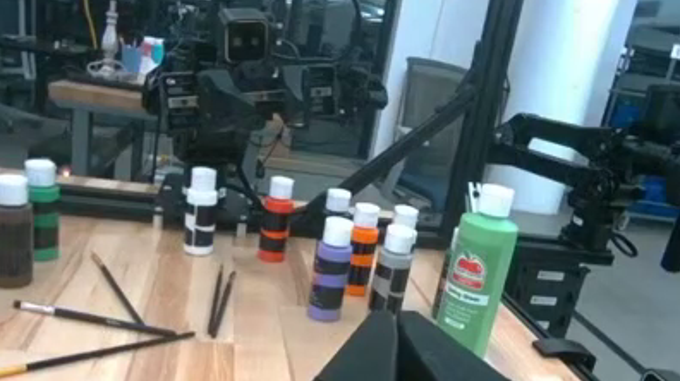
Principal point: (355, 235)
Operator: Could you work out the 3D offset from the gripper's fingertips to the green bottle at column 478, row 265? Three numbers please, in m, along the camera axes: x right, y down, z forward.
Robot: [0.094, 0.006, 0.358]
